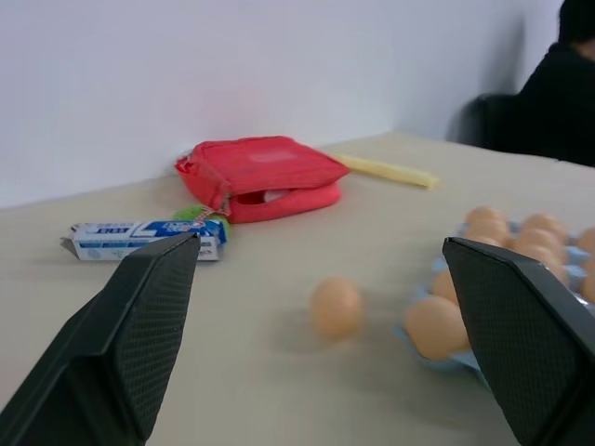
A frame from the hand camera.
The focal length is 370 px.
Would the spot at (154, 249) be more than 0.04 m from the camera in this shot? Yes.
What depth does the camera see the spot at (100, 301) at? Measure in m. 0.064 m.
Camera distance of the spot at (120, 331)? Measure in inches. 2.3 in.
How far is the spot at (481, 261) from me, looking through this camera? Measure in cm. 8.4 cm.
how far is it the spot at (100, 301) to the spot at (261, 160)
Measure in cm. 52.3 cm.
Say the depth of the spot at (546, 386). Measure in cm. 6.3 cm.
